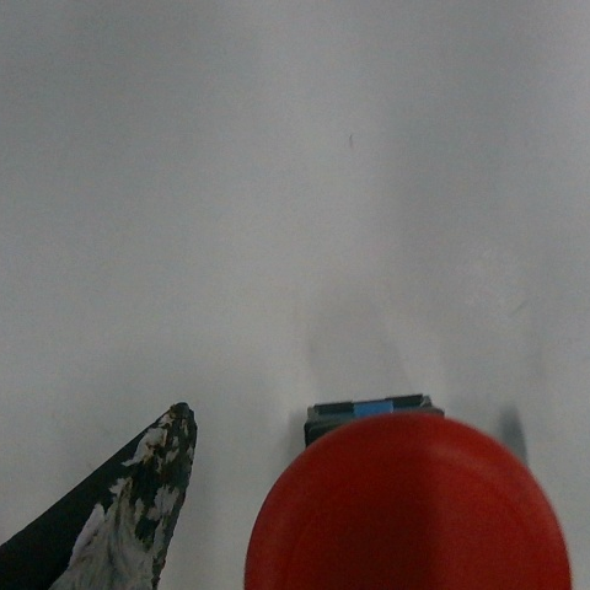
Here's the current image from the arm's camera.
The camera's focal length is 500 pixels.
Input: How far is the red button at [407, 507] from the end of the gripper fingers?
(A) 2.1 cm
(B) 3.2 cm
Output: B
